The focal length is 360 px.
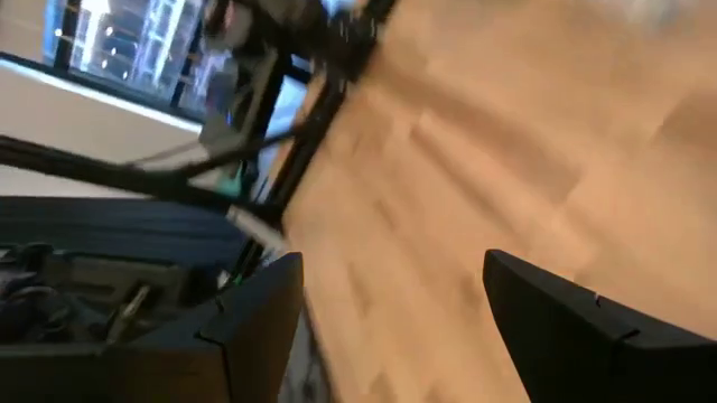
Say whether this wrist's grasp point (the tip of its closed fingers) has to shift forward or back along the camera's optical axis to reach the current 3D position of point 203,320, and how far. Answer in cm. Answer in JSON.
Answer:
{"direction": "back", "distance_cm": 4.5}

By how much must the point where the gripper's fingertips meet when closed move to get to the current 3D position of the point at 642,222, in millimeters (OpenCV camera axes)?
(187, -3, 149)

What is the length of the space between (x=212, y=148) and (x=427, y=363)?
99.2cm

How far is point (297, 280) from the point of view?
0.098 meters

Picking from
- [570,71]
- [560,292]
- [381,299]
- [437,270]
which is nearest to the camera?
[560,292]

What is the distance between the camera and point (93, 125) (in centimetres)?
309.8

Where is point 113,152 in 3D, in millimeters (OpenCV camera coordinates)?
(-2281, -438, 3257)

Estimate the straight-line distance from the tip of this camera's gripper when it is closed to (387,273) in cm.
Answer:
36.1

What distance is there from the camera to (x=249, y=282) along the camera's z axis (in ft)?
0.268

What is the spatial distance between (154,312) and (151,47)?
3.110 m

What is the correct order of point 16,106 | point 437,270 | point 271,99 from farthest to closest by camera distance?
1. point 16,106
2. point 271,99
3. point 437,270

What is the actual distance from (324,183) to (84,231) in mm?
2658

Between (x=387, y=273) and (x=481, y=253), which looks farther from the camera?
(x=387, y=273)

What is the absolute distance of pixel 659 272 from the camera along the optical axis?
0.243 m

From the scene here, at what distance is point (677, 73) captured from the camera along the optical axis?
0.263 m

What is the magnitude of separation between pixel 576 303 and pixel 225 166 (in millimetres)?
662

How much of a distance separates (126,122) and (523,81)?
3.665 m

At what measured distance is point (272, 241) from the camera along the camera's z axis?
709 mm

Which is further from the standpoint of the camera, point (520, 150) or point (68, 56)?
point (68, 56)

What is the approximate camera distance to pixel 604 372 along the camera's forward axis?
0.201 feet

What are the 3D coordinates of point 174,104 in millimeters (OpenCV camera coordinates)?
(-1767, -890, 3329)

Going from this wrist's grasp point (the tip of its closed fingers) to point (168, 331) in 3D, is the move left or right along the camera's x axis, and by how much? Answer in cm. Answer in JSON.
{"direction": "left", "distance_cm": 4.4}

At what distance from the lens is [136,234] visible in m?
2.690

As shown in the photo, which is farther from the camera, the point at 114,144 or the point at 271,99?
the point at 114,144

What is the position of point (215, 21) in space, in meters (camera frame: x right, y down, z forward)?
(-0.456, -0.545, 1.095)

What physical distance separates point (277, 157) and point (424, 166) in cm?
45.1

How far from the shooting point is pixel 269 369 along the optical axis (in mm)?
78
